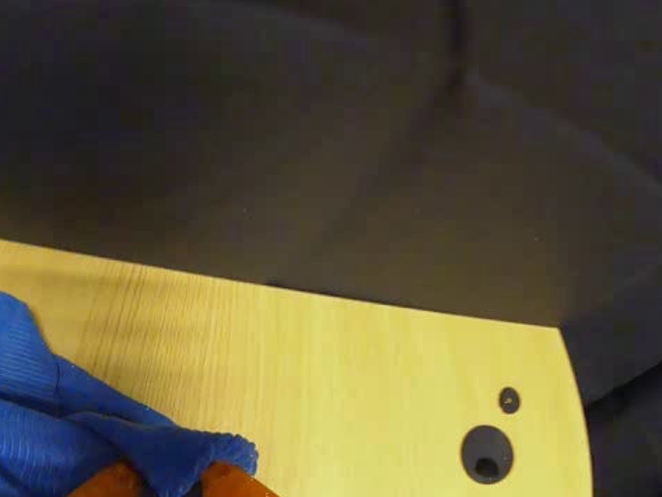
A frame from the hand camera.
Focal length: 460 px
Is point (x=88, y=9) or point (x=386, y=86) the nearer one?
point (x=88, y=9)
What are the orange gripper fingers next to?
The blue ribbed cloth
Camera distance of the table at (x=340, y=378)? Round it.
29 centimetres
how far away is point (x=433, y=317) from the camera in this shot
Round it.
36 centimetres
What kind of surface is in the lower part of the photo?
It is a pale yellowish wooden tabletop with visible grain.
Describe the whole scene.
A crumpled blue ribbed cloth lies at the lower left on a pale wooden surface, with orange gripper fingers at the bottom edge by it. Two dark round spots, one larger than the other, are near the curved right end of the surface. Dark material fills the area beyond the surface.
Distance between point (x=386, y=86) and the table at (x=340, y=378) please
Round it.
21 centimetres
